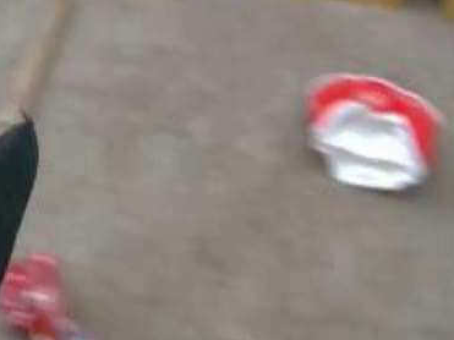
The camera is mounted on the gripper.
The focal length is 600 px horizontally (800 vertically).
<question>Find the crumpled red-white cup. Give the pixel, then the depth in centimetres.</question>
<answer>(373, 135), 63.3 centimetres</answer>
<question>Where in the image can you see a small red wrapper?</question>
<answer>(43, 323)</answer>
